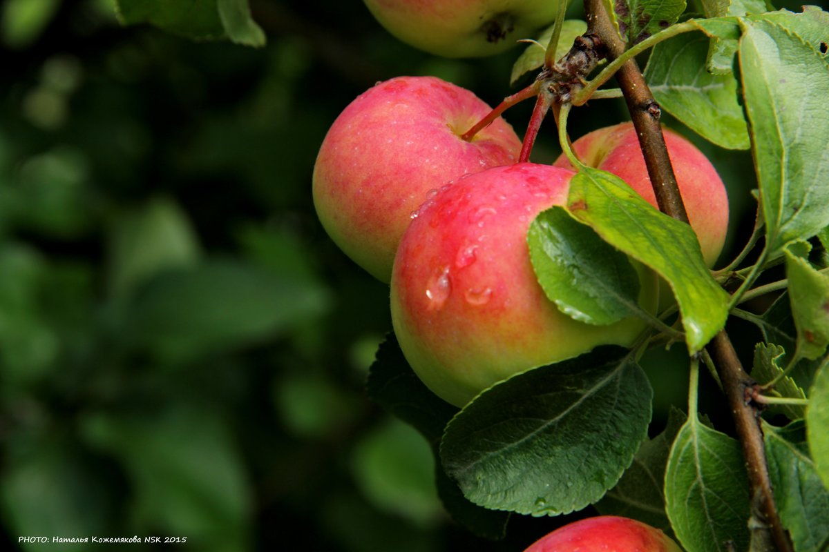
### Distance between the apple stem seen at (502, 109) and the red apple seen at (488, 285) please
6.6cm

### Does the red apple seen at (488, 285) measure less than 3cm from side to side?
no

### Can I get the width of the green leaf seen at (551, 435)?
3.6cm

